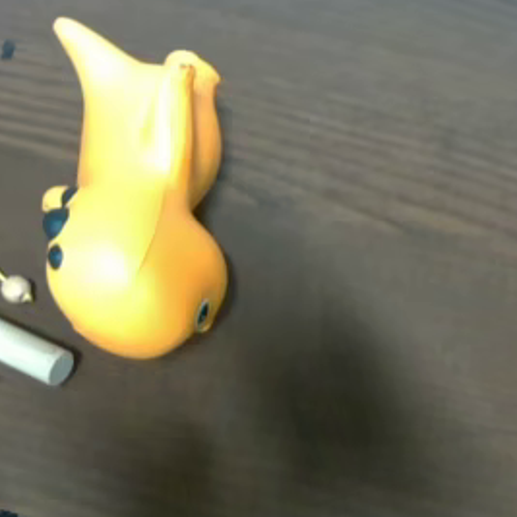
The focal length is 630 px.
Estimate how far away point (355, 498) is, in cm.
25.2
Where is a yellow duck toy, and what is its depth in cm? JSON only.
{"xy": [136, 256], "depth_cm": 21.8}
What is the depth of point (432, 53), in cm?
39.0
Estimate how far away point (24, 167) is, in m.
0.30
